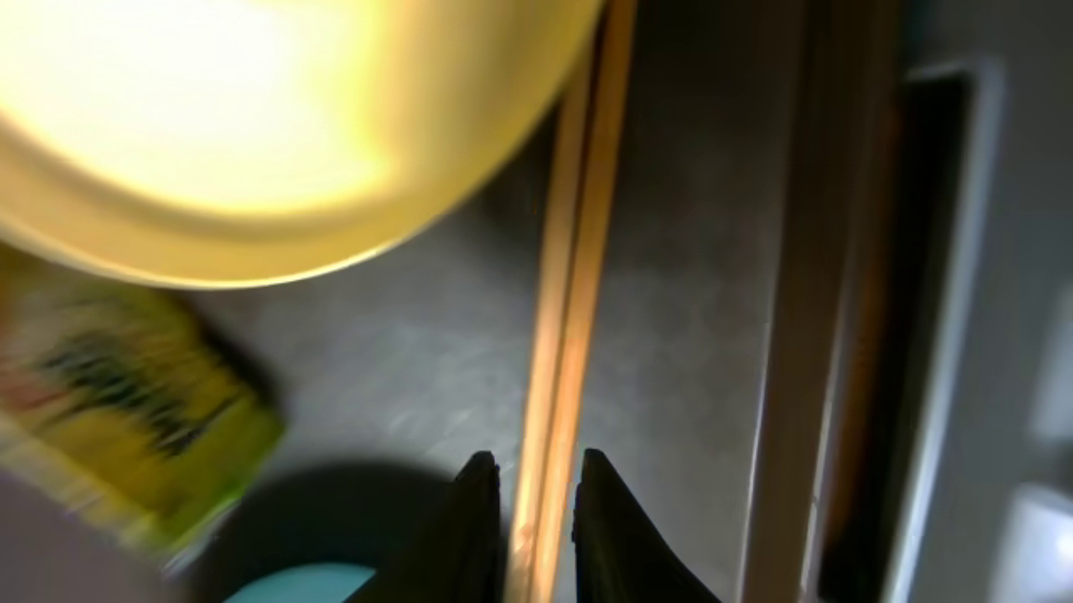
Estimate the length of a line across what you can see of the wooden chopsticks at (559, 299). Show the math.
Real size: about 1.5 cm
Edge pixels: (539, 297), (596, 304)
Size in the image = sqrt((596 - 539)^2 + (304 - 297)^2) = 57 px
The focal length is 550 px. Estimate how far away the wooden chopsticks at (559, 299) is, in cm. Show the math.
Depth = focal length * real size / size in the image = 550 * 1.5 / 57 = 14.5 cm
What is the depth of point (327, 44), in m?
0.129
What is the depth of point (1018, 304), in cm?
9.8
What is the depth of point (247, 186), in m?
0.137
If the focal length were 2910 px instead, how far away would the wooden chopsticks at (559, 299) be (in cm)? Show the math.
Depth = focal length * real size / size in the image = 2910 * 1.5 / 57 = 76.6 cm
